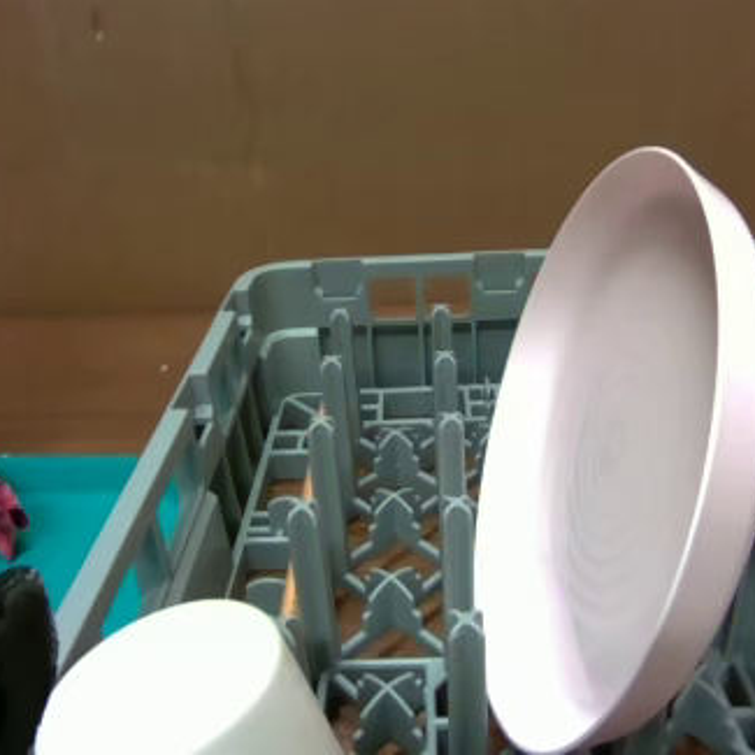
What's the sideways correction so the jaws line up with the pale pink plate located at <630, 442>?
right: 0.073 metres
